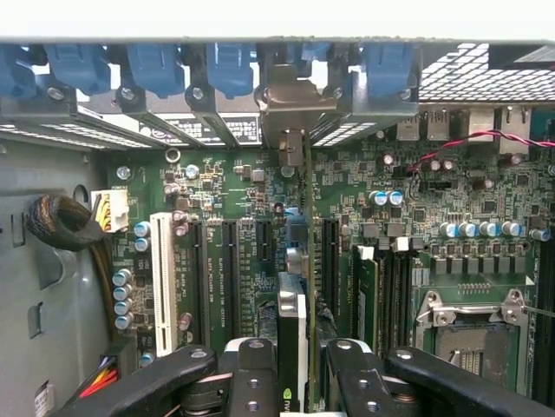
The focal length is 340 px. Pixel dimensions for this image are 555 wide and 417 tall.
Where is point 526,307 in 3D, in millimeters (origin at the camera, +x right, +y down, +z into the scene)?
(163, 62, 220)

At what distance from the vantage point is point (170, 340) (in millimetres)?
204

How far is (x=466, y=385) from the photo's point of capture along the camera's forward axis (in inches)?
3.25

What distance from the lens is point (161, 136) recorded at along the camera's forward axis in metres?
0.168

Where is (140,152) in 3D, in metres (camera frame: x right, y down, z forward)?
(-0.082, -0.036, 0.206)

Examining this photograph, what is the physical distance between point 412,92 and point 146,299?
18.9cm

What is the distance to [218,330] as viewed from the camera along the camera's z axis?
0.218 meters

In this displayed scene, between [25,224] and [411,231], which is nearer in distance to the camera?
[25,224]

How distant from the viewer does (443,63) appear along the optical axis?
0.117m

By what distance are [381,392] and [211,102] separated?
0.089 m

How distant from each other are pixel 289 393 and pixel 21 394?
0.115 meters

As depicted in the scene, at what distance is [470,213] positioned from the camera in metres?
0.216

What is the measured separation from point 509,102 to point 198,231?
18.5 cm

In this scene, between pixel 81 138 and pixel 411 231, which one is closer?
pixel 81 138

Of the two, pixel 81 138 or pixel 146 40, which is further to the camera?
pixel 81 138

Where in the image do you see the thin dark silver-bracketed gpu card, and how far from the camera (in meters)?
[294, 304], 0.136 meters

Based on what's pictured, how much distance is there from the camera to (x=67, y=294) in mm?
177

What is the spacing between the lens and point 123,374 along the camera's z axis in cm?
19.6
